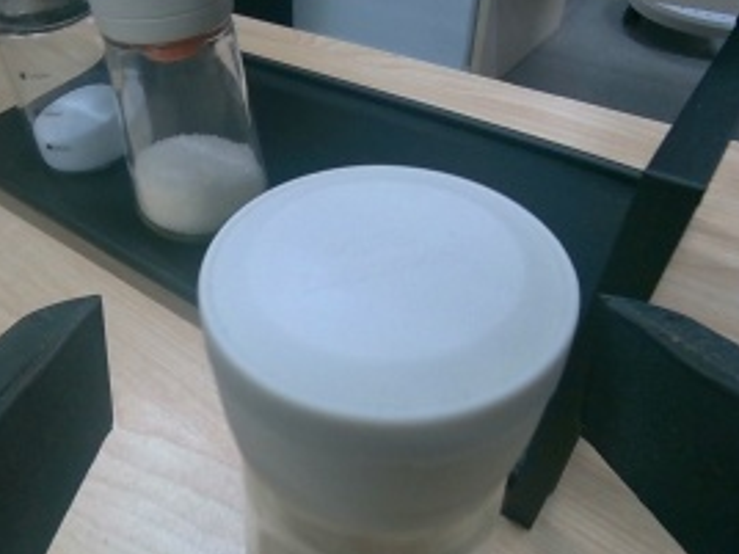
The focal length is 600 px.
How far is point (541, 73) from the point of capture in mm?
1889

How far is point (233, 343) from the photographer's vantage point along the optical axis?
0.08m

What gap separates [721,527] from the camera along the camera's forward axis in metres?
0.08

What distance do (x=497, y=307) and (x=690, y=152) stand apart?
0.06 metres

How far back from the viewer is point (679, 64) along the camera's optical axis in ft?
6.36

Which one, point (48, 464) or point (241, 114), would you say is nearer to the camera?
point (48, 464)

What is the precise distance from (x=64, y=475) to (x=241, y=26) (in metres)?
0.50

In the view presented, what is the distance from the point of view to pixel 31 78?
0.940 ft

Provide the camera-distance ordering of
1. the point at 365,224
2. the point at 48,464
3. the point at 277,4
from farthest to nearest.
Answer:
the point at 277,4 → the point at 365,224 → the point at 48,464

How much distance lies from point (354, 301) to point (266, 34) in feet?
1.53

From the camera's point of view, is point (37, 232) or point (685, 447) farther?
point (37, 232)

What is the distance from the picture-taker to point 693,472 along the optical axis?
0.08m

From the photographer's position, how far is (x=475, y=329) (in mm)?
83

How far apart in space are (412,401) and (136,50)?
0.20 meters

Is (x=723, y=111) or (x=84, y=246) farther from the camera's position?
(x=84, y=246)

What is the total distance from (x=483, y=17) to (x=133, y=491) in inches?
63.80

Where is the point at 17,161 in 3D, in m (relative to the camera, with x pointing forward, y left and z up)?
(0.337, 0.211, 0.070)

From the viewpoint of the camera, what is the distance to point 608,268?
4.63 inches

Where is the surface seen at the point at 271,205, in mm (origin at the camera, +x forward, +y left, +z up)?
(103, 17, 12)

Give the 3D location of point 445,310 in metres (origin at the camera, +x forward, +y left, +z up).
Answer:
(0.086, -0.010, -0.005)

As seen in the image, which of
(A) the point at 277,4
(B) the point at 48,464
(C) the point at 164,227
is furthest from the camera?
(A) the point at 277,4

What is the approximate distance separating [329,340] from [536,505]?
0.456ft

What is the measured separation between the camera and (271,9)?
5.806ft
